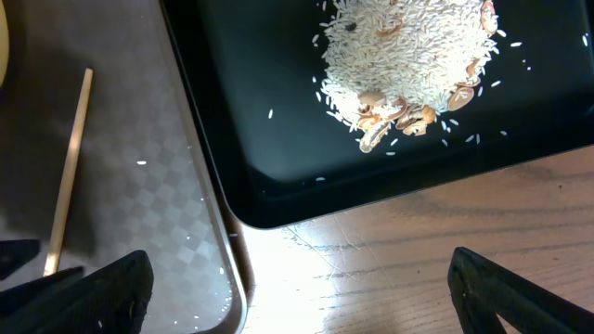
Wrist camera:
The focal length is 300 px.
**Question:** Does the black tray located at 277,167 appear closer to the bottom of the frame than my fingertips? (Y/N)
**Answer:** N.

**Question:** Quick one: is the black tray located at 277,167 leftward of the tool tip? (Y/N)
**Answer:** Y.

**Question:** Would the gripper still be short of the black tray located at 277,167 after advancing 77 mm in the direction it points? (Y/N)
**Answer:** Y.

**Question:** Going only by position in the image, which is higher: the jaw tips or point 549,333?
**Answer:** The jaw tips.

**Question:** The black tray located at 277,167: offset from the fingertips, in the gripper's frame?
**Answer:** Left: 13 mm, down: 25 mm, forward: 136 mm.

